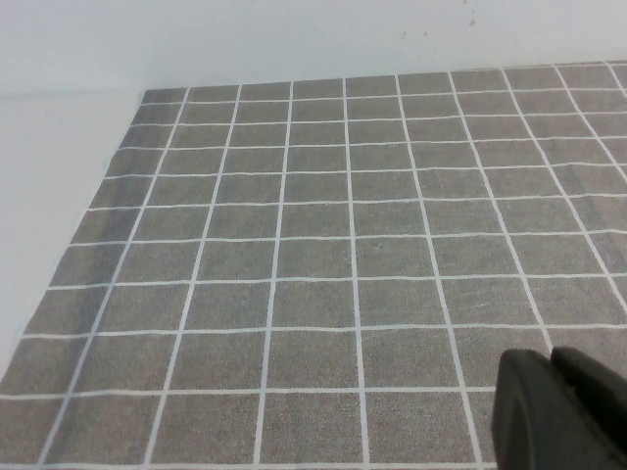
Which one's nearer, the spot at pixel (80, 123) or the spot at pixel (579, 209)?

The spot at pixel (579, 209).

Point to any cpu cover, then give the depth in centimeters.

No cpu cover visible.

